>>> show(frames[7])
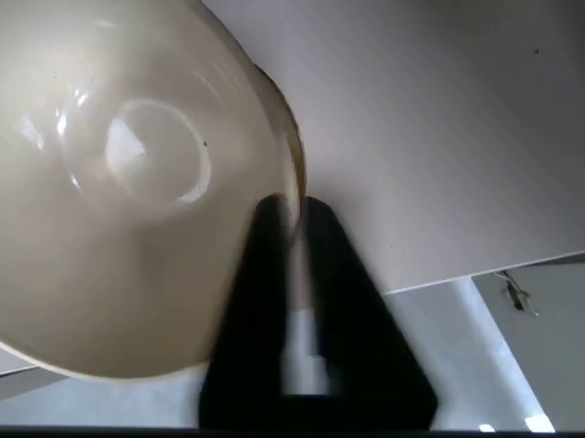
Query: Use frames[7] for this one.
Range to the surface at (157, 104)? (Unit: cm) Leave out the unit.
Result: 18.2
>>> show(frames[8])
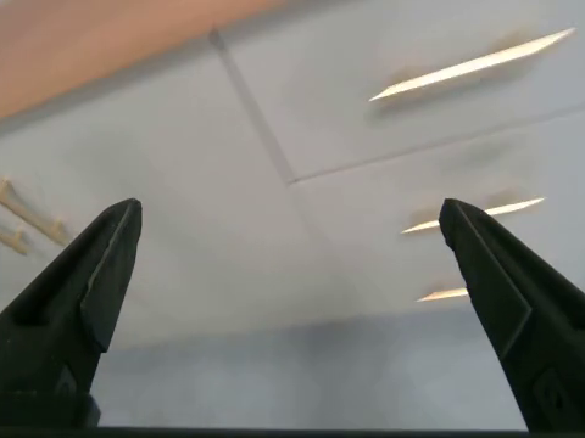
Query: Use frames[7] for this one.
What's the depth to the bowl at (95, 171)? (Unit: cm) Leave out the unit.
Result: 19.3
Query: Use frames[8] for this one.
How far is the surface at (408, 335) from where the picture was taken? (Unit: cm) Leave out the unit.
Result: 83.4
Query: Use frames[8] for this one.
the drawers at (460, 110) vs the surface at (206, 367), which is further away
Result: surface at (206, 367)
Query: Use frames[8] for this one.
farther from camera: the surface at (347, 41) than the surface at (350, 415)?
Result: No
